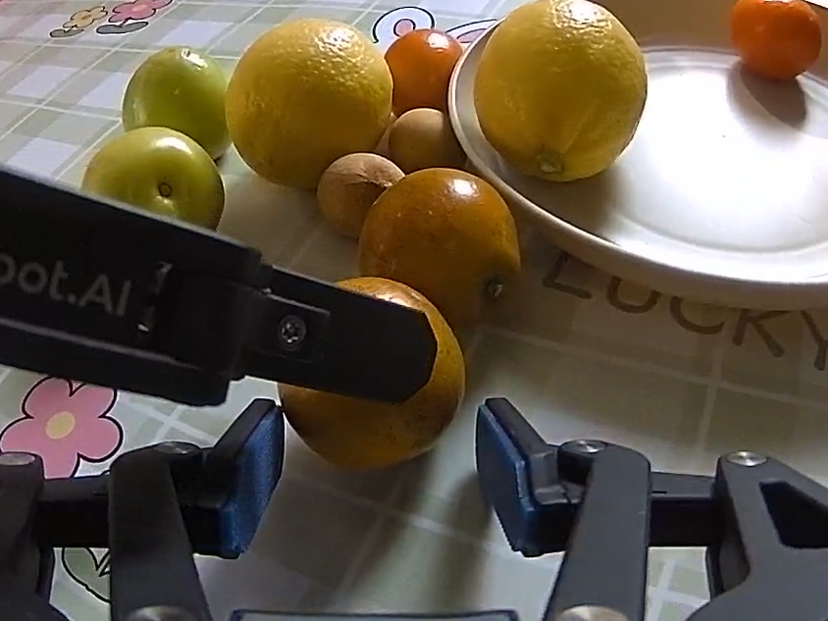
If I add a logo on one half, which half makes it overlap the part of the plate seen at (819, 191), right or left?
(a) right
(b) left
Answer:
a
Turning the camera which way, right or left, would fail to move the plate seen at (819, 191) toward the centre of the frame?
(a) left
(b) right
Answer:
a
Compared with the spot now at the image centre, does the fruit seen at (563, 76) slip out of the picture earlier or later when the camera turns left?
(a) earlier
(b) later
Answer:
a
